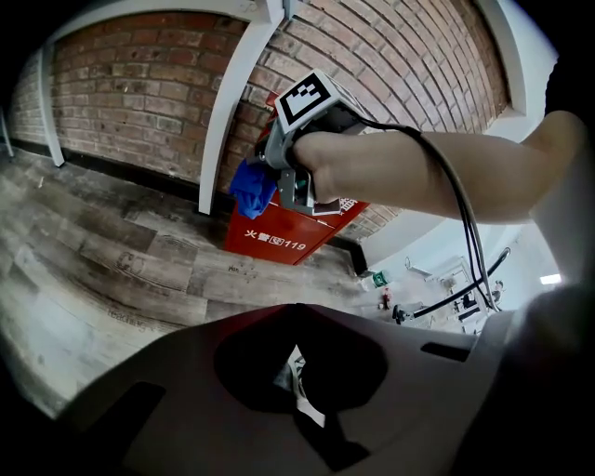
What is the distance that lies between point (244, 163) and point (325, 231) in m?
0.324

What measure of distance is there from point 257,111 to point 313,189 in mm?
399

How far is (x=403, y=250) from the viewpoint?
26.44 inches

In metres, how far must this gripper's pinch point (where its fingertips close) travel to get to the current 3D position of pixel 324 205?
0.120

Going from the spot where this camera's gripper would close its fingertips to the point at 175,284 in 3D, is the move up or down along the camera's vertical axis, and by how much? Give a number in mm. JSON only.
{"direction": "down", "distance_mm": 108}

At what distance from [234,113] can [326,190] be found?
44.5 centimetres

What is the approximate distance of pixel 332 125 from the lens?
148 mm

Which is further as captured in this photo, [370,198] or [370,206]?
[370,206]

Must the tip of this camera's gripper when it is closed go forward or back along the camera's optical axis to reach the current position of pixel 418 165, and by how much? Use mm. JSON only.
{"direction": "back", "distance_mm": 32}

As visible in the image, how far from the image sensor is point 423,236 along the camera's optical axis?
1.914ft

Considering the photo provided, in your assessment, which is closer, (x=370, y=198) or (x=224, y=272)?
(x=370, y=198)

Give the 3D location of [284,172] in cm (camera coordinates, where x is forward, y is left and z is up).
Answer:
(16.8, 1.4, 8.2)

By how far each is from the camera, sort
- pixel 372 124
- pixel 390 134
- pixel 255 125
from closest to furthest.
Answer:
pixel 390 134 → pixel 372 124 → pixel 255 125

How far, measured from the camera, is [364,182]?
0.363 ft

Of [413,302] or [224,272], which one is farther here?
[413,302]

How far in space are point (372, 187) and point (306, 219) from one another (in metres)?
0.309

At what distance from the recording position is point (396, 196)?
10.3 centimetres

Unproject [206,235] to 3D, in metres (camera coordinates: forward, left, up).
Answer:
(0.526, 0.370, 0.007)

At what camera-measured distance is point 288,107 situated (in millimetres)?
119

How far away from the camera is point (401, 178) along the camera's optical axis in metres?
0.090

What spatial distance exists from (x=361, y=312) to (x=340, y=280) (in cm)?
24.2

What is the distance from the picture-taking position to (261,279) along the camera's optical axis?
55.8 centimetres

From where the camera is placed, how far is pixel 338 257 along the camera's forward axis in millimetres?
902

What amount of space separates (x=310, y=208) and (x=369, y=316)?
0.926 metres

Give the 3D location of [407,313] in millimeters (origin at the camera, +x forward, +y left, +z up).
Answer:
(601, -616, -425)

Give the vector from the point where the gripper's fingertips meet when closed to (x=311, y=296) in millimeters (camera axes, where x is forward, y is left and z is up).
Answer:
(532, -67, -229)

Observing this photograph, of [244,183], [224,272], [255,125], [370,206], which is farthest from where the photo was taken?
[370,206]
